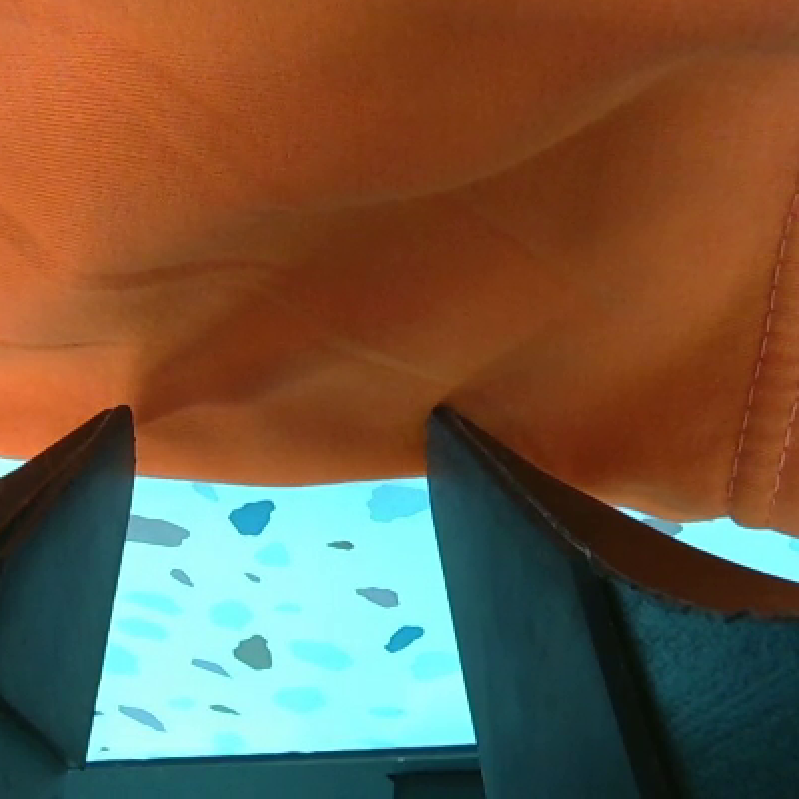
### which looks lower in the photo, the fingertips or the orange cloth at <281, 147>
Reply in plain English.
In the photo, the fingertips appear lower than the orange cloth at <281, 147>.

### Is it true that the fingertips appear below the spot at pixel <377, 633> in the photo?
No.

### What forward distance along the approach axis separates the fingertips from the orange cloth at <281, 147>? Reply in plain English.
1 centimeter or so.

